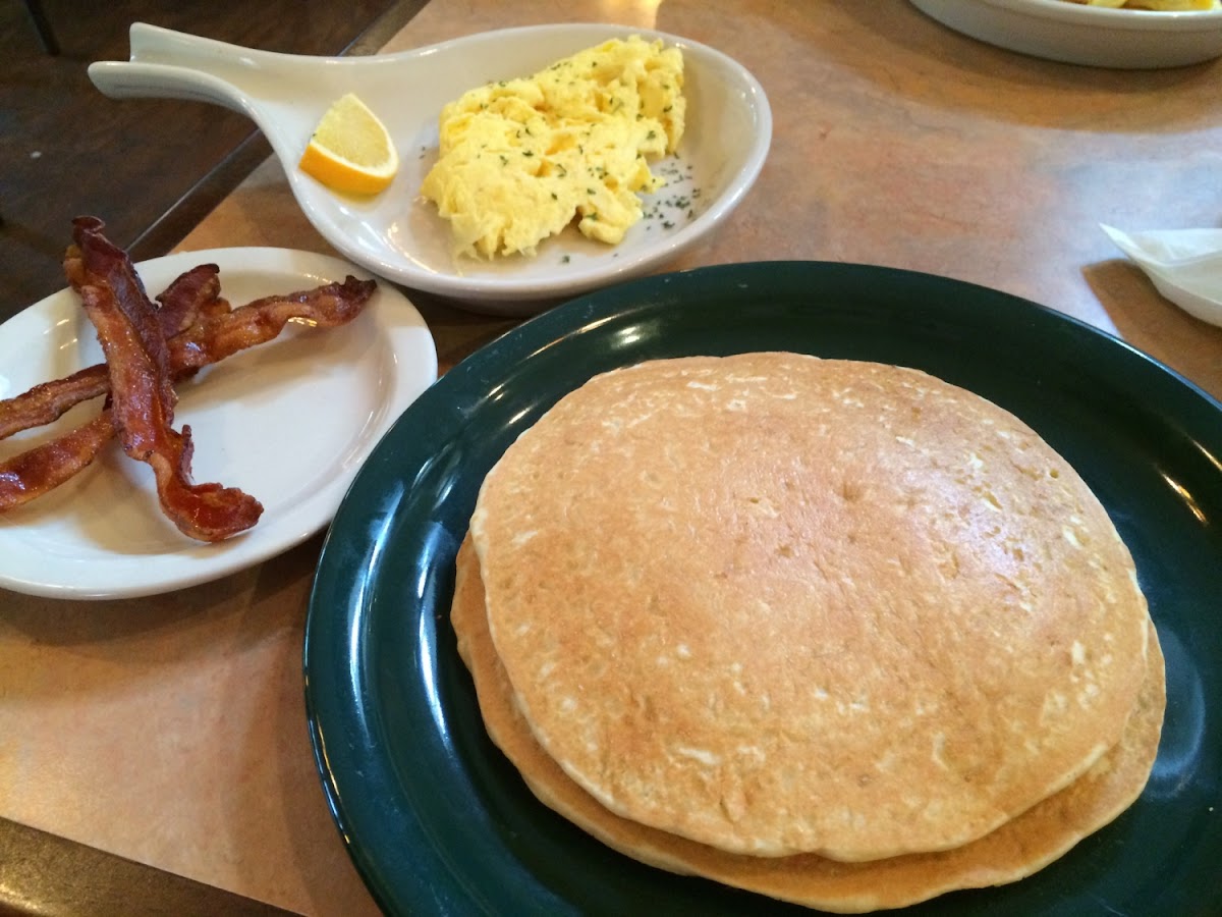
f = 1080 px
the lemon wedge near column 350, row 149 breadth - 0.04 meters.
length estimate for the white ceramic dish near column 411, row 126 - 0.28 meters.
the top pancake near column 804, row 603 width across - 0.19 meters.
